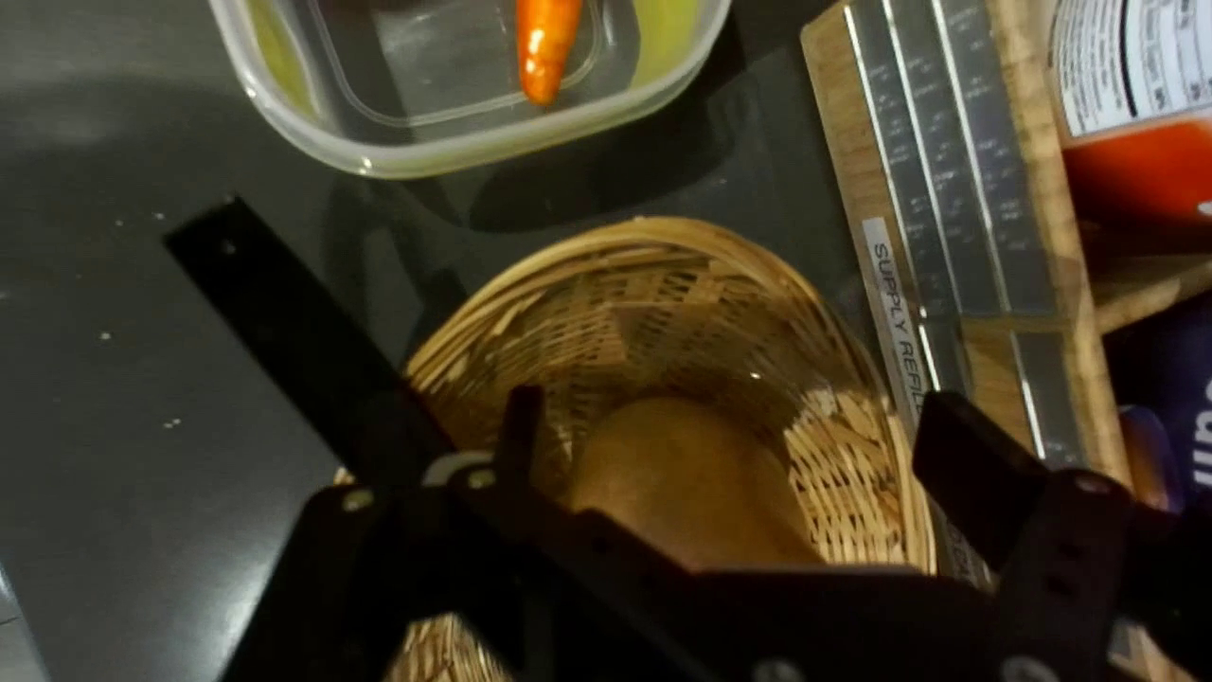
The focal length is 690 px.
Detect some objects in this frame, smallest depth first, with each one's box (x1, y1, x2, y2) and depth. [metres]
- orange labeled container: [1039, 0, 1212, 242], 0.143 m
- wooden box: [802, 0, 1212, 679], 0.171 m
- wicker basket: [391, 218, 934, 682], 0.182 m
- orange chili pepper: [517, 0, 582, 106], 0.192 m
- clear plastic container: [211, 0, 730, 178], 0.207 m

